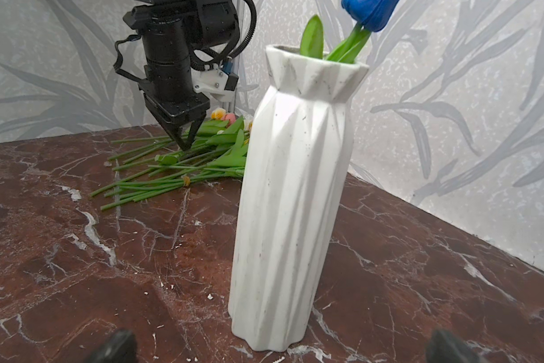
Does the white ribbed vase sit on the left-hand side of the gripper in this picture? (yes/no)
no
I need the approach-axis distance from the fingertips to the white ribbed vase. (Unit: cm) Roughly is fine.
Looks like 12 centimeters.
